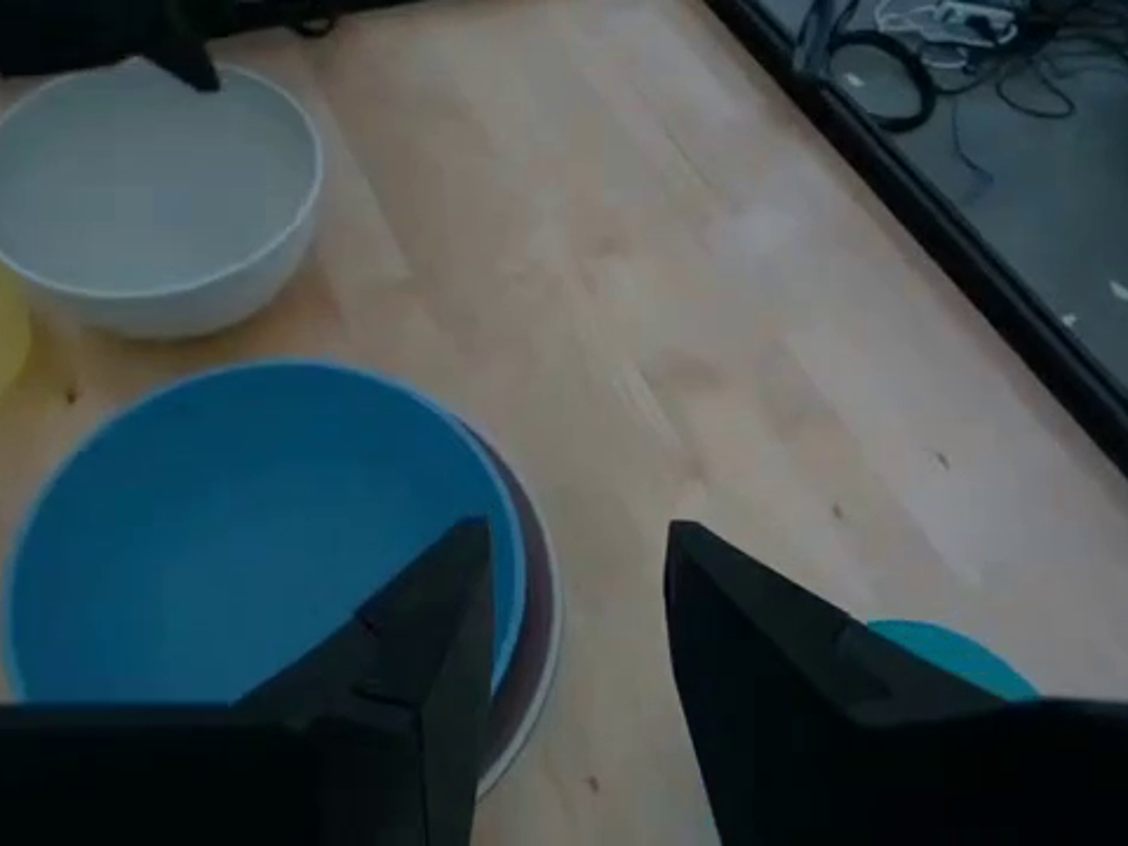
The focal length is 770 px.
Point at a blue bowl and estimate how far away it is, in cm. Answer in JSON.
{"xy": [252, 497], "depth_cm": 28.2}
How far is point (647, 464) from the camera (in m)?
0.374
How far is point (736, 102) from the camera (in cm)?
52.0
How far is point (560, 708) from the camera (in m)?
0.313
